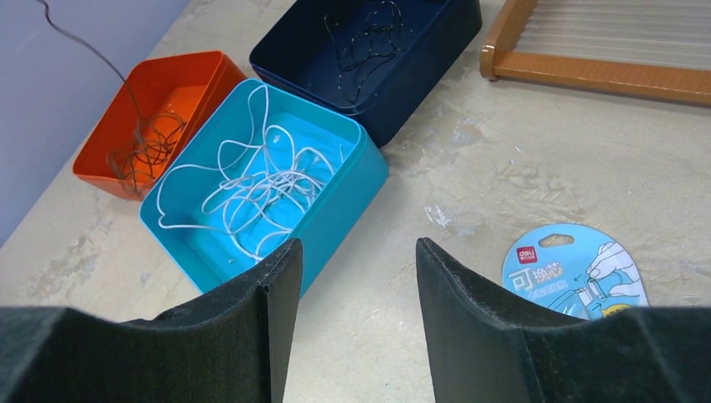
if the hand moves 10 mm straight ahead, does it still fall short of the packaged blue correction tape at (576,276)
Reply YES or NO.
YES.
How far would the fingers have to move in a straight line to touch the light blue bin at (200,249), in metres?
0.287 m.
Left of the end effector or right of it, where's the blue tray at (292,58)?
Left.
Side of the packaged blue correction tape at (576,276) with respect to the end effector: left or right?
Right.
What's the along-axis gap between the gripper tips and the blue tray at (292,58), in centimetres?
32.8 cm.
